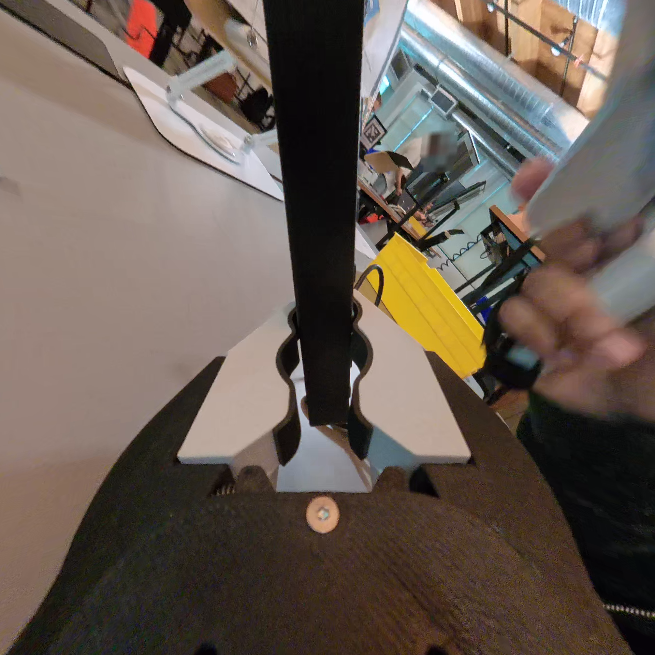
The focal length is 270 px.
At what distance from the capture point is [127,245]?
193mm

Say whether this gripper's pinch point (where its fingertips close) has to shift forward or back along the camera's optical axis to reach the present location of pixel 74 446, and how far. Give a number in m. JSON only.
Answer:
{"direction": "back", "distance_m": 0.040}

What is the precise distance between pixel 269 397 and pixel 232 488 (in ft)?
0.077

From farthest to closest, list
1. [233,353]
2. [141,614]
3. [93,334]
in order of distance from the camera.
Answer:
[93,334] → [233,353] → [141,614]

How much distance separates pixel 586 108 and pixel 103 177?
225.62 inches

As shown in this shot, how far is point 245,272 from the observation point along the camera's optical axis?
0.276 meters

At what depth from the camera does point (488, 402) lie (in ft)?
5.870

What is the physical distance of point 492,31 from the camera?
14.759ft

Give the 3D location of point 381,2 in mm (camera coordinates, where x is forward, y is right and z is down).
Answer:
(374, 74, -443)

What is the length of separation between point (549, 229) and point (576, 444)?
0.184 meters

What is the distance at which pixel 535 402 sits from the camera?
22.6 centimetres

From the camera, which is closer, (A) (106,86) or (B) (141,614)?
(B) (141,614)

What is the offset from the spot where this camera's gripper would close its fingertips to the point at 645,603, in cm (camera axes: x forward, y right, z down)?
(6.7, 25.4, 23.5)

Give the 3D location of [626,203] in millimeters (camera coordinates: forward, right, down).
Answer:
(118, 128, -53)

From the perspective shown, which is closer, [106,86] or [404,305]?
[106,86]

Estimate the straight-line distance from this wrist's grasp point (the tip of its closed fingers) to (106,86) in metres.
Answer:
0.385

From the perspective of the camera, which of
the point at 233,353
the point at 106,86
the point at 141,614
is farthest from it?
the point at 106,86

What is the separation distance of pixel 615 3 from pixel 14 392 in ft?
11.351

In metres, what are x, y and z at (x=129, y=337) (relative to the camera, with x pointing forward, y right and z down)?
(0.156, -0.112, 0.006)

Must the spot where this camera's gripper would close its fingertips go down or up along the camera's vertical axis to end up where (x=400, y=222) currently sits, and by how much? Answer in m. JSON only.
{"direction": "up", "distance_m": 0.522}

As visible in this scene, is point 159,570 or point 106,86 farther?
point 106,86

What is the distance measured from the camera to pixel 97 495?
0.056m

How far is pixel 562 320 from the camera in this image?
0.455ft

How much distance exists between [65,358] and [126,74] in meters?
0.422

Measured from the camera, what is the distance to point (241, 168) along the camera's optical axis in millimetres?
443

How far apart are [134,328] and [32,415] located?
0.062 metres

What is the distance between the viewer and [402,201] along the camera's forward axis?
3.788 meters
